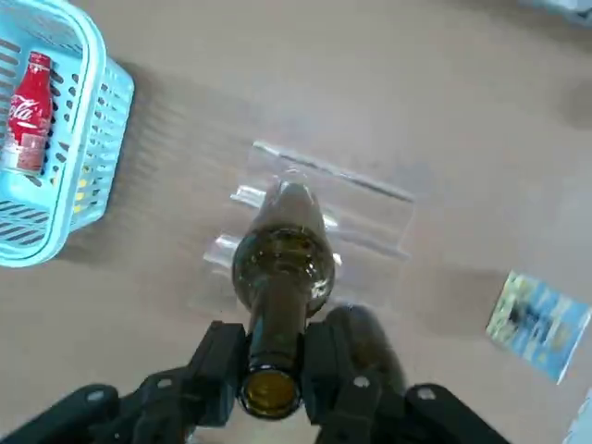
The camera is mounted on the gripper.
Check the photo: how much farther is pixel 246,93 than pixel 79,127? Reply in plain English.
That's about 16.6 centimeters.
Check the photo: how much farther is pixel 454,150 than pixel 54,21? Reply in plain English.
That's about 17.7 centimeters.
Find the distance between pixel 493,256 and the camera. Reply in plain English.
63.3 centimeters.
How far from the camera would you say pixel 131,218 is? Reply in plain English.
About 61.0 centimeters from the camera.
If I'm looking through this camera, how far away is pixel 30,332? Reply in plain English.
The camera is 63.8 centimeters from pixel 30,332.
